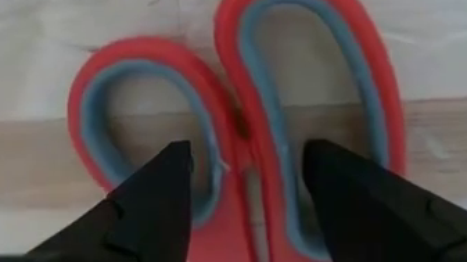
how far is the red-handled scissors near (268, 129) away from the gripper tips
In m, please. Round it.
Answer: Roughly 0.02m.
